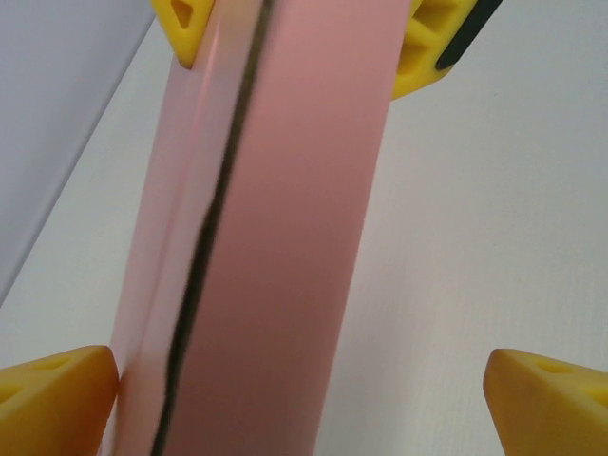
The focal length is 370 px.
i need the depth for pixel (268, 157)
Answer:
about 0.065 metres
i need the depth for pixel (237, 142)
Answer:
about 0.063 metres
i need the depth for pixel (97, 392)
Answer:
about 0.087 metres
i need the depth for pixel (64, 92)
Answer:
about 0.443 metres
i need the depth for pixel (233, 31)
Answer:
about 0.070 metres
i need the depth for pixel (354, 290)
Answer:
about 0.246 metres
